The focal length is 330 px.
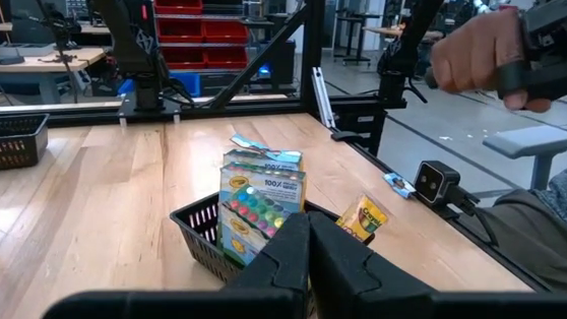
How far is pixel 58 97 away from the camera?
1.99 m

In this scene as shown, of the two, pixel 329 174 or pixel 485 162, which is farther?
pixel 485 162

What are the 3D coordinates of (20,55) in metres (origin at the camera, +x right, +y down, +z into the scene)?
(-1.462, -0.580, 1.809)

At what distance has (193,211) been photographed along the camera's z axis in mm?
317

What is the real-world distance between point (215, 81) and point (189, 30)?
857mm

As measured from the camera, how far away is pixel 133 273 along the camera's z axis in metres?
0.30

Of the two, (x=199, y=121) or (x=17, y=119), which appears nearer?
(x=17, y=119)

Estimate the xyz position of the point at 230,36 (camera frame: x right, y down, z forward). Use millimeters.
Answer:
(-604, -1391, 3748)

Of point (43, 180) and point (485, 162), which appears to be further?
point (485, 162)

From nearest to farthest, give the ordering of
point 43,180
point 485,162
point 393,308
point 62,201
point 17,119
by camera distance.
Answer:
point 393,308
point 62,201
point 43,180
point 17,119
point 485,162

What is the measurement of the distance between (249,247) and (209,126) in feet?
1.65

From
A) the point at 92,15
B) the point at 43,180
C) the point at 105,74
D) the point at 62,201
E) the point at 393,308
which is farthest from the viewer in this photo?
the point at 92,15

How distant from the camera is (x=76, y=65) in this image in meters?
1.73

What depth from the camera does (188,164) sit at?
0.53m

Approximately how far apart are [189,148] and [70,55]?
73.04 inches

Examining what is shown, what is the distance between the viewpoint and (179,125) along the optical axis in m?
0.69

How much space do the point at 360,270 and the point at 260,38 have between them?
13.140 ft

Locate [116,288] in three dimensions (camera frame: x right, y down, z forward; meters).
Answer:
(-0.150, 0.115, 0.287)

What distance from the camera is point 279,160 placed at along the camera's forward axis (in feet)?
0.99

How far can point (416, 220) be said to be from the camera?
15.97 inches

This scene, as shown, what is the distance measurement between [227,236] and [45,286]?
187 mm

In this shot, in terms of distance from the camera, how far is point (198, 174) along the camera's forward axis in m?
0.49

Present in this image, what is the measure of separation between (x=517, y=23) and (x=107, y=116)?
0.69m
